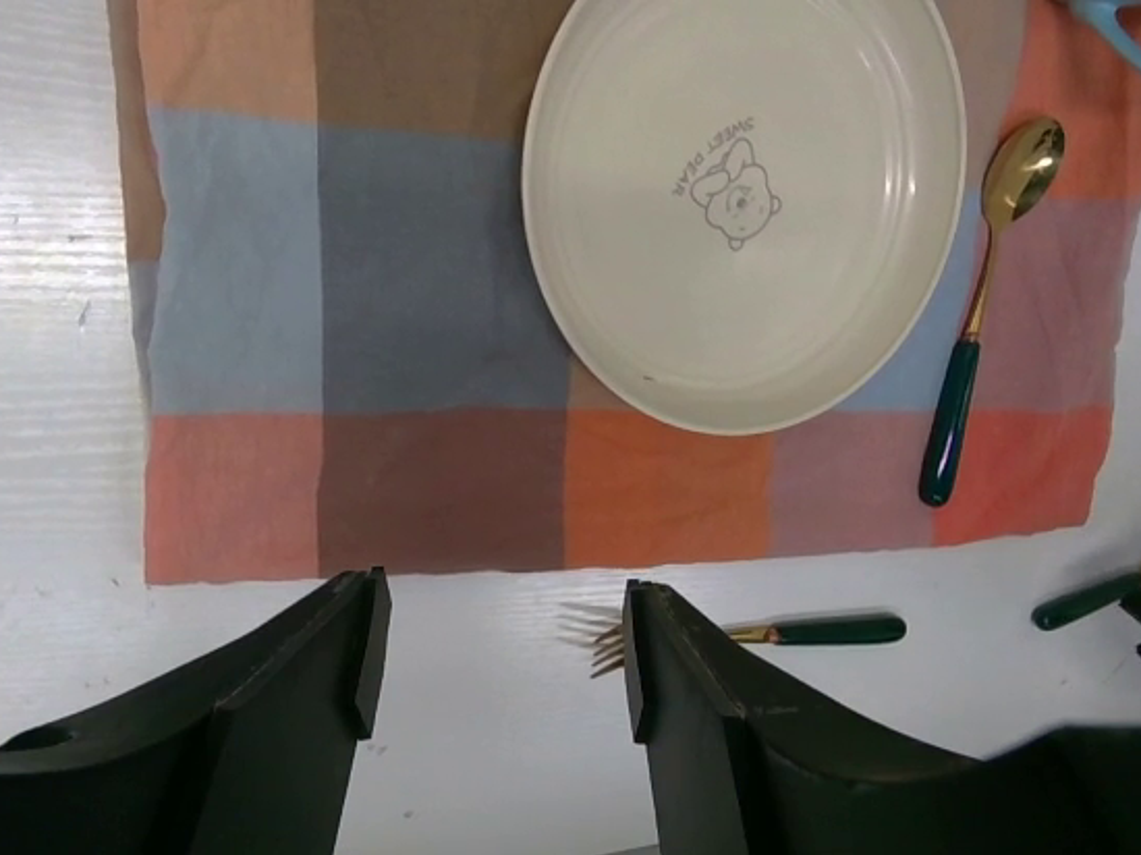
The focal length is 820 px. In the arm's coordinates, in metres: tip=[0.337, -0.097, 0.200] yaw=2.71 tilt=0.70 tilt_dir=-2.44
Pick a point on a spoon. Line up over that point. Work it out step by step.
Spoon: pixel (1027, 160)
Going straight down, the gripper lands at: (362, 435)
Error right in the image ≈ 0.303 m
Error up in the image ≈ 0.114 m
Image right, in the arm's axes = (cos(yaw), sin(yaw)) = (cos(2.71), sin(2.71)) = (-0.908, 0.418)
Image up, in the arm's axes = (-sin(yaw), cos(yaw)) = (-0.418, -0.908)
Move = error right × image right + error up × image up = 0.303 × (-0.908, 0.418) + 0.114 × (-0.418, -0.908) = (-0.323, 0.023) m
Goal = tip + move = (0.337, -0.097) + (-0.323, 0.023) = (0.014, -0.074) m
Distance to move = √((-0.323)² + 0.023²) = 0.324 m
Already lined up (within 0.02 m)? 0.324 ≥ 0.02, so no
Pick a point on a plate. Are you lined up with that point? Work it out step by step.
Plate: pixel (747, 164)
Going straight down, the gripper lands at: (362, 435)
Error right in the image ≈ 0.160 m
Error up in the image ≈ 0.106 m
Image right, in the arm's axes = (cos(yaw), sin(yaw)) = (cos(2.71), sin(2.71)) = (-0.908, 0.418)
Image up, in the arm's axes = (-sin(yaw), cos(yaw)) = (-0.418, -0.908)
Move = error right × image right + error up × image up = 0.160 × (-0.908, 0.418) + 0.106 × (-0.418, -0.908) = (-0.190, -0.029) m
Goal = tip + move = (0.337, -0.097) + (-0.190, -0.029) = (0.147, -0.126) m
Distance to move = √((-0.190)² + (-0.029)²) = 0.192 m
Lined up (within 0.02 m)? 0.192 ≥ 0.02, so no
